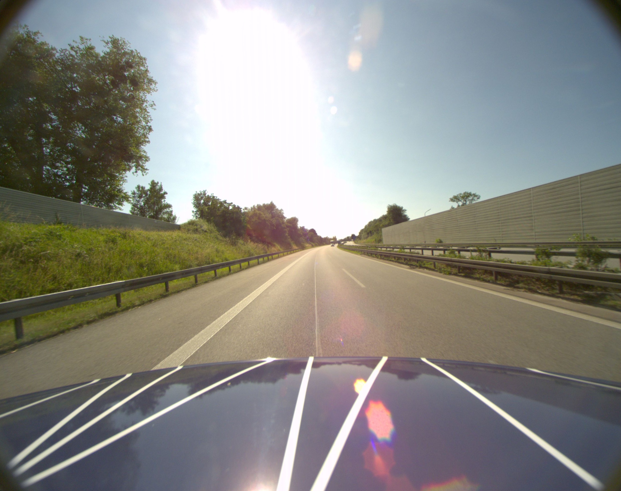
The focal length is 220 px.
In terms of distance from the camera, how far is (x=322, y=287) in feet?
28.2

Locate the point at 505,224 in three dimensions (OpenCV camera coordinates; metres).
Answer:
(23.03, -2.74, 25.90)

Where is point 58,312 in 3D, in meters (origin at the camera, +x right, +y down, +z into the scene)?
(-5.01, 1.28, 4.31)

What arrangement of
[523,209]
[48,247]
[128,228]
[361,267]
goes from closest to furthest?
[48,247] < [361,267] < [128,228] < [523,209]

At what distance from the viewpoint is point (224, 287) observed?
29.4 ft

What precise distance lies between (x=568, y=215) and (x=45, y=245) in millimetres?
34980

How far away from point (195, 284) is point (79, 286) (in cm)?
379

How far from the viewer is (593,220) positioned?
17.7 meters

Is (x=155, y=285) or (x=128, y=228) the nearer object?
(x=155, y=285)

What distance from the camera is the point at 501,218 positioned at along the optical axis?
26.4m

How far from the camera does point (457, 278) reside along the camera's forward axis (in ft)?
31.0

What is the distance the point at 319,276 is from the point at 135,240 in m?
12.2

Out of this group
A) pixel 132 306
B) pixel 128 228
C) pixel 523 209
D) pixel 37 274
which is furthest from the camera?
pixel 523 209

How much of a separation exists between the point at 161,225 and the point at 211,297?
1932cm

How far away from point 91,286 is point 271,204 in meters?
70.5

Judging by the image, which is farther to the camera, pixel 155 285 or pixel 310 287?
pixel 310 287

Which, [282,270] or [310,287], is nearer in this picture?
[310,287]

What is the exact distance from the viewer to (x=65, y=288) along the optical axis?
25.4 ft

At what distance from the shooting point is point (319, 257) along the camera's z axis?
1019 inches

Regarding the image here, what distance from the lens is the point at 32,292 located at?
22.3 feet

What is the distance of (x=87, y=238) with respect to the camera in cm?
1136

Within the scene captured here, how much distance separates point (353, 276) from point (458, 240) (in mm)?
32320

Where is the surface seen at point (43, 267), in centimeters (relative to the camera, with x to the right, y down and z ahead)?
(-910, 68, 739)
